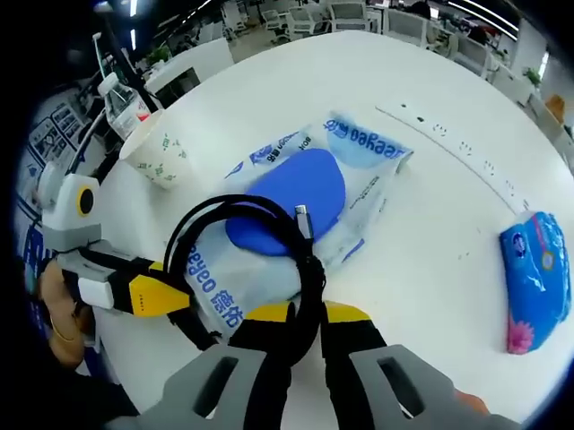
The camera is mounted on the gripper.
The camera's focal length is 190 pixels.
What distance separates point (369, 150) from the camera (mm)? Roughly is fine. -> 161
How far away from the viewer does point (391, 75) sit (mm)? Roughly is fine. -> 260
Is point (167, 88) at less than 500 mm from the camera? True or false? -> false
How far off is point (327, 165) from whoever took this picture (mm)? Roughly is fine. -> 162
